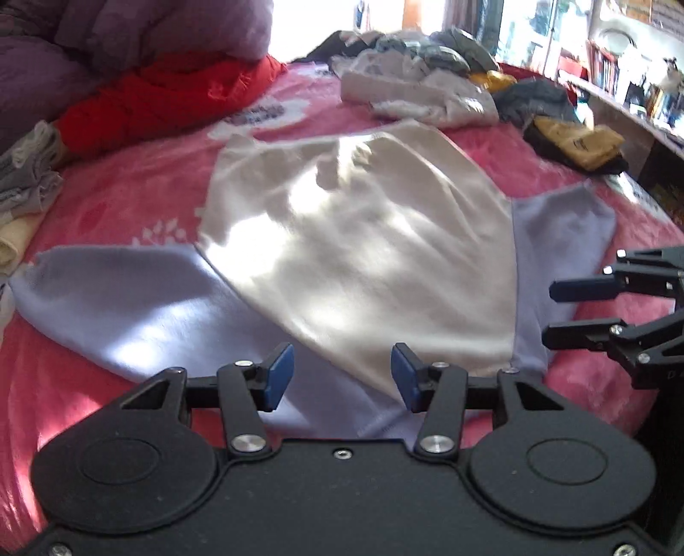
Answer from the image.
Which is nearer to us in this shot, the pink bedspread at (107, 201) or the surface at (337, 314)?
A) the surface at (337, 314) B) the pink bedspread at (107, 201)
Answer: A)
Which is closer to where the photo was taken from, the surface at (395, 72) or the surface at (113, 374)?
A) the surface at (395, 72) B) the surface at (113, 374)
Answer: B)
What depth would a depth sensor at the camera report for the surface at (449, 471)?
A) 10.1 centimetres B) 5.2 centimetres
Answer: B)
